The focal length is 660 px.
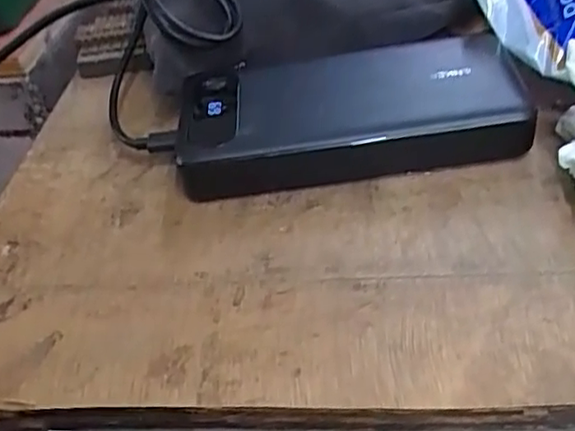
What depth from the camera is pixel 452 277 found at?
242 mm

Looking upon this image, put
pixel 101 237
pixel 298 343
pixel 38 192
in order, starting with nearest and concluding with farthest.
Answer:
pixel 298 343 → pixel 101 237 → pixel 38 192

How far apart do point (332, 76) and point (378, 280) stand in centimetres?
10.7

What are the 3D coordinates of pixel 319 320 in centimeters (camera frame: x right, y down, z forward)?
(1.2, 3.8, 23.6)

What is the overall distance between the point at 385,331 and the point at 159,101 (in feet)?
0.583

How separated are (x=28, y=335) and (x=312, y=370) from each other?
0.364 ft

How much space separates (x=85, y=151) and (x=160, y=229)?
0.233 ft

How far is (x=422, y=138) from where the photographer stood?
0.895 feet

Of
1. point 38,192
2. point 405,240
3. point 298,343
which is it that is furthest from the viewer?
point 38,192

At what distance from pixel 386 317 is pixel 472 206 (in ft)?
0.224

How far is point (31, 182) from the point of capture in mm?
322

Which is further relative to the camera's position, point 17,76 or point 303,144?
point 17,76

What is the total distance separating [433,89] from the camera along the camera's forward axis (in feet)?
0.922

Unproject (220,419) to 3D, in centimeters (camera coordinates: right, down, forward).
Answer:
(-2.3, 6.9, 22.3)

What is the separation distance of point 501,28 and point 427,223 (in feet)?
0.369

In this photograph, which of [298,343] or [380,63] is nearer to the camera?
[298,343]

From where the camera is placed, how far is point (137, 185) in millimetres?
308

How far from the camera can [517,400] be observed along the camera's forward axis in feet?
0.668

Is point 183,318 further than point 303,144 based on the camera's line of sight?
No

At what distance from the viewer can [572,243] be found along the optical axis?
0.803 ft

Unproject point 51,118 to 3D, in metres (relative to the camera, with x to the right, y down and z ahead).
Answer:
(-0.124, -0.051, 0.353)

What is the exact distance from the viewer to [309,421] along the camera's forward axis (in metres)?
0.219

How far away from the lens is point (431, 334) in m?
0.226
